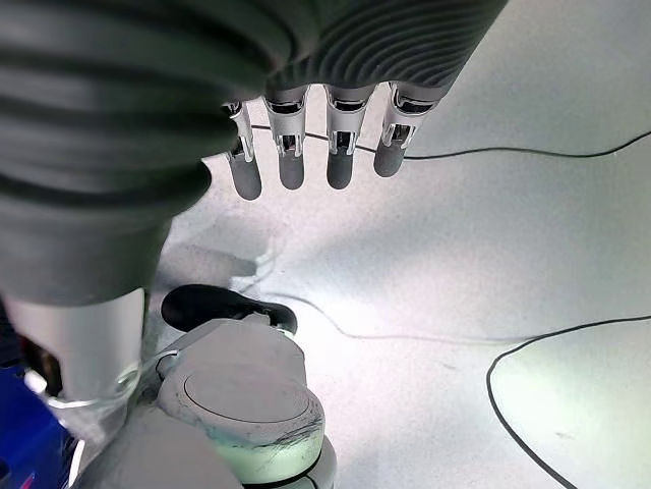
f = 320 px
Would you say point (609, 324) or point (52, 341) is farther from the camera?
Point (609, 324).
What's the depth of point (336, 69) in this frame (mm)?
72 mm.
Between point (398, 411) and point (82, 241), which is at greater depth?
Point (398, 411).
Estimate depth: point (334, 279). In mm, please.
560 mm.
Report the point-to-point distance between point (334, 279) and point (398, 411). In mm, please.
258 mm.
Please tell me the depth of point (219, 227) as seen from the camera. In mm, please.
536 mm.
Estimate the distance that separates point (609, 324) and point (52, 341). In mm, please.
834 mm.
